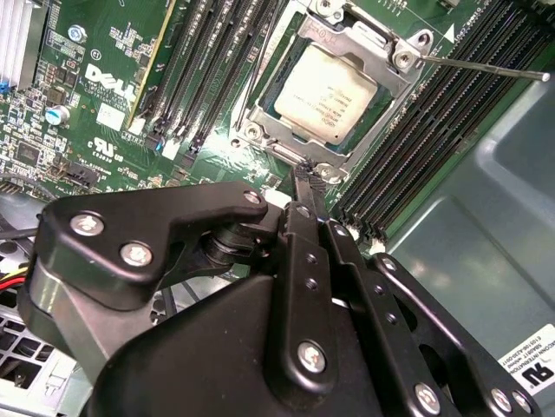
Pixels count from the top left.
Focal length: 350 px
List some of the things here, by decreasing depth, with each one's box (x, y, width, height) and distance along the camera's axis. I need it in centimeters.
1. black RAM slot: [190, 8, 81, 146]; 18.5 cm
2. green computer motherboard: [0, 0, 553, 236]; 18.2 cm
3. silver capacitor: [45, 105, 25, 21]; 17.8 cm
4. metal CPU socket bracket: [238, 3, 196, 181]; 17.0 cm
5. black RAM slot: [179, 0, 90, 135]; 16.8 cm
6. black RAM slot: [165, 0, 86, 130]; 16.3 cm
7. black RAM slot: [149, 0, 64, 117]; 16.3 cm

